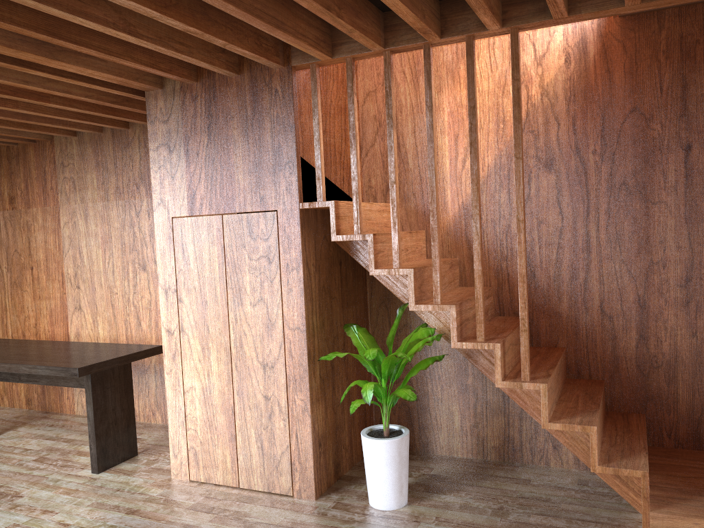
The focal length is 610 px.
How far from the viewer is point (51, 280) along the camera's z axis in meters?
5.14

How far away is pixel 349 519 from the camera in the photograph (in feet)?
9.96

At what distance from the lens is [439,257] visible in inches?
116

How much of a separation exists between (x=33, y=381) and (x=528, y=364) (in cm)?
335

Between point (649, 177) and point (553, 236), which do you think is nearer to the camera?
point (649, 177)

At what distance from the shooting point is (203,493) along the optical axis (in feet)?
11.2

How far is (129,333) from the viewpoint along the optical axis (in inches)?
190

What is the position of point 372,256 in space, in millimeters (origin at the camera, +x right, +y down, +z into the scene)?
(51, -57, 3028)

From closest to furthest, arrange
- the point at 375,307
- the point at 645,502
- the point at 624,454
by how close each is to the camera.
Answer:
the point at 645,502
the point at 624,454
the point at 375,307

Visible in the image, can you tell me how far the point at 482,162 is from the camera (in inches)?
142

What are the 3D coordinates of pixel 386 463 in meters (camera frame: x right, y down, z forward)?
(0.12, 0.99, 3.08)

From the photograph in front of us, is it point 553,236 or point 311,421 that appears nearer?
point 311,421

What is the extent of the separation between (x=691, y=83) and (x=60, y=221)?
4.64m

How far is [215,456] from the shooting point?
3.52 meters

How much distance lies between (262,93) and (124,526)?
2328 mm

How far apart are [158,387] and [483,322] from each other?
294 centimetres

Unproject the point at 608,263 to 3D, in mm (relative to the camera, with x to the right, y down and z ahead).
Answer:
(1360, -21, 3358)

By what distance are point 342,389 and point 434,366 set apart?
62cm

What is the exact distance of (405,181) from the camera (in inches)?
150

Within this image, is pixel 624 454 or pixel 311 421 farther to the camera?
pixel 311 421

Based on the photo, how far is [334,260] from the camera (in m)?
3.53

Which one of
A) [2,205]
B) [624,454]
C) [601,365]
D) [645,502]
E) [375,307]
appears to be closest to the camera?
[645,502]

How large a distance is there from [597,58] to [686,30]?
17.2 inches
